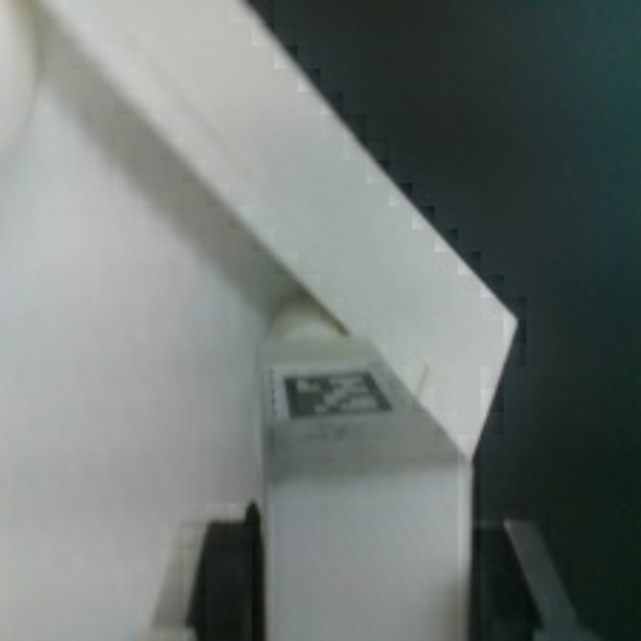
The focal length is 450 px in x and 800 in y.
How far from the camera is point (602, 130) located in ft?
0.532

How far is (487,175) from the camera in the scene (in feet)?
0.523

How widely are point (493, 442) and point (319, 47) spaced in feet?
0.336

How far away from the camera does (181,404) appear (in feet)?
0.505

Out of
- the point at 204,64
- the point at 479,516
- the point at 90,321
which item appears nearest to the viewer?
the point at 204,64

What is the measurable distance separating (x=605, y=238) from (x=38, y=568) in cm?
21.1

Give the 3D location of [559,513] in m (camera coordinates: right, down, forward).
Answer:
(0.091, 0.043, 0.175)

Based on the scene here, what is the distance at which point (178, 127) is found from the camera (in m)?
0.120

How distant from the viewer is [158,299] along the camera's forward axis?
15.0 centimetres

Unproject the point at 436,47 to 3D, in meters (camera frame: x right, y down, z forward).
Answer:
(0.038, -0.051, 0.153)

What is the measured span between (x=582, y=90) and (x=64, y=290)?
0.180m

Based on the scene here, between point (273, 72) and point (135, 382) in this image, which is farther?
point (135, 382)

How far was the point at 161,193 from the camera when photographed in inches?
5.76

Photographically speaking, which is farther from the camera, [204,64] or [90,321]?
[90,321]

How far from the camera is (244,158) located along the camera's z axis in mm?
124

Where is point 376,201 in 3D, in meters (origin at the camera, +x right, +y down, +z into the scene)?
(0.015, -0.018, 0.129)

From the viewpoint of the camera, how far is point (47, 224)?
0.144 m

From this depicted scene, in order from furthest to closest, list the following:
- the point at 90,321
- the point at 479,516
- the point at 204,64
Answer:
the point at 479,516
the point at 90,321
the point at 204,64

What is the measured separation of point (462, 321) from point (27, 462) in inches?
5.64

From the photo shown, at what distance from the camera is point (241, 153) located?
0.123m

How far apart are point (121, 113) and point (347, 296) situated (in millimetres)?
79

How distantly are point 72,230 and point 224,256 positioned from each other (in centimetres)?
4.7
